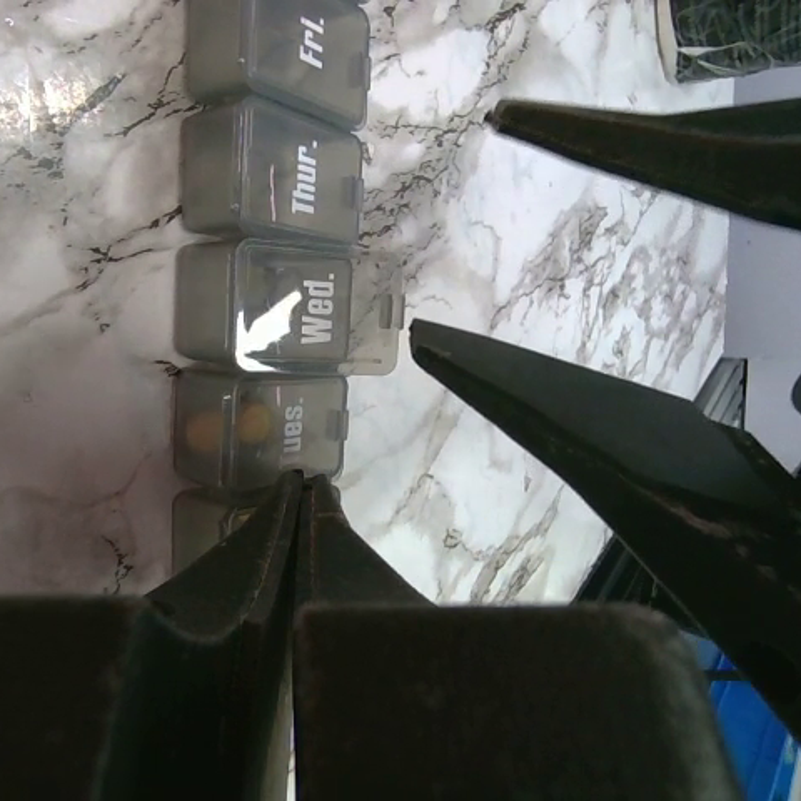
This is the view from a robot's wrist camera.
Query: Give the distance from the end effector fingertips to the grey pill box @ <296, 54>.
Result: 94 millimeters
